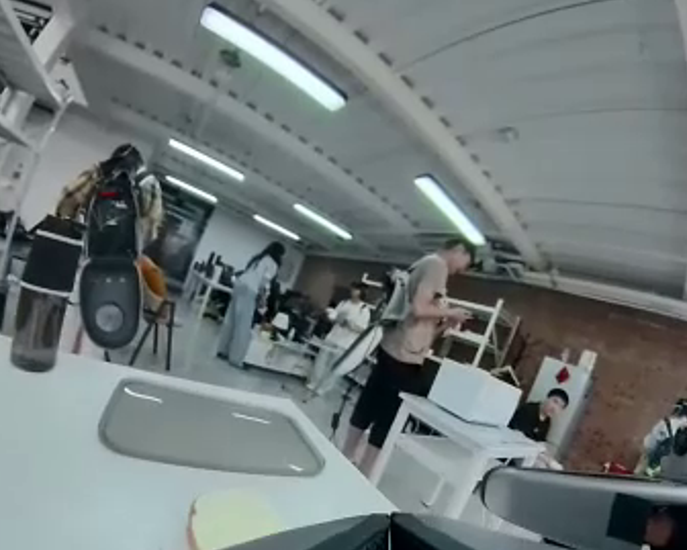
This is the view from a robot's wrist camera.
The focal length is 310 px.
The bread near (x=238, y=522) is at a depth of 0.25 m.
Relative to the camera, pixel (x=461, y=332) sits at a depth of 3.84 m.
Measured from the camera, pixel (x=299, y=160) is 4.24 m away.
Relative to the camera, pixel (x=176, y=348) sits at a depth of 3.31 m.
